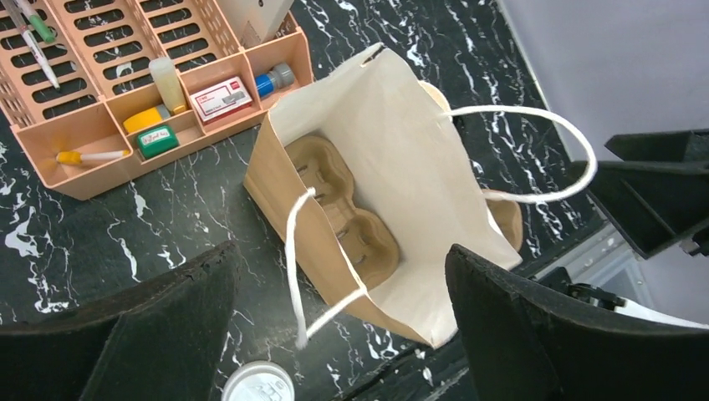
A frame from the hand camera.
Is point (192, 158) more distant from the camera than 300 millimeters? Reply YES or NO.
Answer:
YES
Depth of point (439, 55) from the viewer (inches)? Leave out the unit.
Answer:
25.1
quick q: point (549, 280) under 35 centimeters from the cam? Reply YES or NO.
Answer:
NO
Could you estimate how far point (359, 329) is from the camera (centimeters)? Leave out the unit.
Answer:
52.2
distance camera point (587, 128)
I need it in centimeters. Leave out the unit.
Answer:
70.6
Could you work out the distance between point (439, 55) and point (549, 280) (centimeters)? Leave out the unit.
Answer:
44.7
